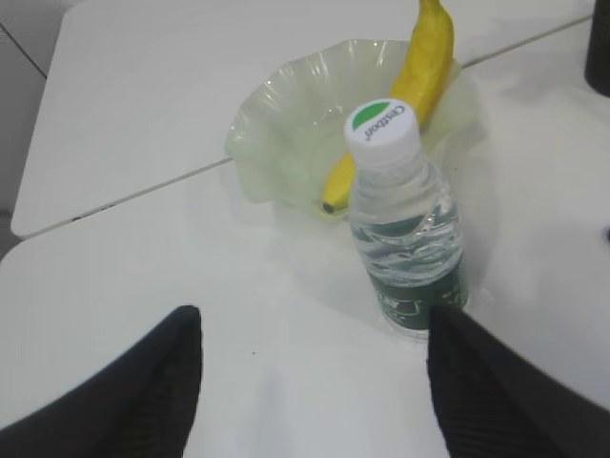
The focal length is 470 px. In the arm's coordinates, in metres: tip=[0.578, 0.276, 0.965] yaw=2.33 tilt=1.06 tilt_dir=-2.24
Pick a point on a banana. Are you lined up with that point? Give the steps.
Banana: pixel (420, 81)
Spot straight below the gripper: below the picture
Error right in the picture ≈ 0.059 m
Error up in the picture ≈ 0.286 m
Picture right, in the arm's axes = (cos(yaw), sin(yaw)) = (cos(2.33), sin(2.33)) = (-0.688, 0.725)
Picture up, in the arm's axes = (-sin(yaw), cos(yaw)) = (-0.725, -0.688)
Move = error right * picture right + error up * picture up = 0.059 * (-0.688, 0.725) + 0.286 * (-0.725, -0.688) = (-0.248, -0.154) m
New position = tip + move = (0.578, 0.276) + (-0.248, -0.154) = (0.330, 0.122) m
Distance to move = sqrt((-0.248)^2 + (-0.154)^2) = 0.292 m
Lined up (within 0.02 m)? 0.292 >= 0.02, so no
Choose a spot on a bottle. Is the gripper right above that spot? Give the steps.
Bottle: pixel (403, 209)
Spot straight below the gripper: below the picture
Error right in the picture ≈ 0.028 m
Error up in the picture ≈ 0.092 m
Picture right, in the arm's axes = (cos(yaw), sin(yaw)) = (cos(2.33), sin(2.33)) = (-0.688, 0.725)
Picture up, in the arm's axes = (-sin(yaw), cos(yaw)) = (-0.725, -0.688)
Move = error right * picture right + error up * picture up = 0.028 * (-0.688, 0.725) + 0.092 * (-0.725, -0.688) = (-0.086, -0.043) m
New position = tip + move = (0.578, 0.276) + (-0.086, -0.043) = (0.492, 0.233) m
Distance to move = sqrt((-0.086)^2 + (-0.043)^2) = 0.096 m
Lined up (within 0.02 m)? 0.096 >= 0.02, so no
